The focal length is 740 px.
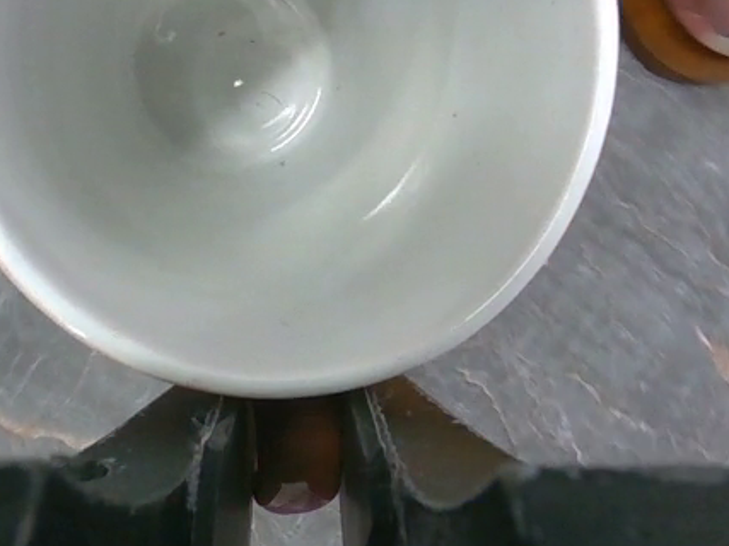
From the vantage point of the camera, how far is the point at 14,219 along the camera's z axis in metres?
0.08

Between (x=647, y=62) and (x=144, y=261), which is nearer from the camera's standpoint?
(x=144, y=261)

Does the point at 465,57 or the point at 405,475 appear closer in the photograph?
the point at 405,475

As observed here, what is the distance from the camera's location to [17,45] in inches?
3.53

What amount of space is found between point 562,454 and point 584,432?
0.01 m

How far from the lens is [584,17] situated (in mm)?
93

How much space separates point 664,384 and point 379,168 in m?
0.26

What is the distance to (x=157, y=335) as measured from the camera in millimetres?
93

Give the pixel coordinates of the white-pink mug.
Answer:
(267, 91)

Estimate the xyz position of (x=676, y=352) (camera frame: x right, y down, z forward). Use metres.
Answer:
(0.139, 0.035, 0.344)

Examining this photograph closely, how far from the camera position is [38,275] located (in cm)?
8.2

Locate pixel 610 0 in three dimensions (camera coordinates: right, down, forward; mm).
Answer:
(30, -33, 92)

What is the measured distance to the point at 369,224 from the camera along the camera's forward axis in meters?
0.12

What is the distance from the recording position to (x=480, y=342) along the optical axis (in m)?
0.30

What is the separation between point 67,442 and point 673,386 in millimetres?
260

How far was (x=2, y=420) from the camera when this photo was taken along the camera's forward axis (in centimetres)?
24.1

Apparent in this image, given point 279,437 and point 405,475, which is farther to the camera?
point 279,437
